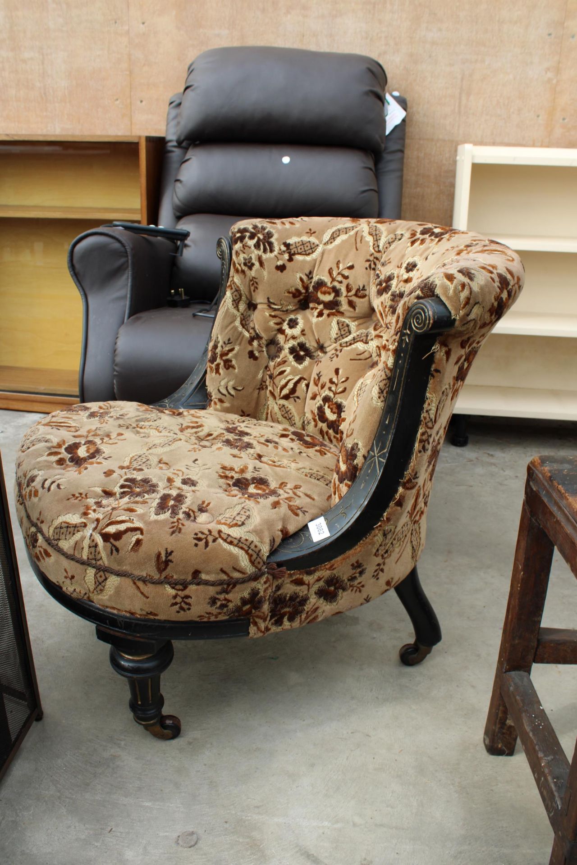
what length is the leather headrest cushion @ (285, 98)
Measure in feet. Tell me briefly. It comes to about 1.6 feet.
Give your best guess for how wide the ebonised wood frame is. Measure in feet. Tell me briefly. Just about 1.8 feet.
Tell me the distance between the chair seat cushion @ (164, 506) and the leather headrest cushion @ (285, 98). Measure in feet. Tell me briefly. My estimate is 4.5 feet.
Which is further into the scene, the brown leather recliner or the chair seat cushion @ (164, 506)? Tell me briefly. The brown leather recliner is further away.
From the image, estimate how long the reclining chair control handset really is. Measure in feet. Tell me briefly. around 0.7 feet
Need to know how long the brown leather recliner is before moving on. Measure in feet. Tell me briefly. About 3.6 feet, I think.
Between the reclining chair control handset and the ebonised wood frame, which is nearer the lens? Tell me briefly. That's the ebonised wood frame.
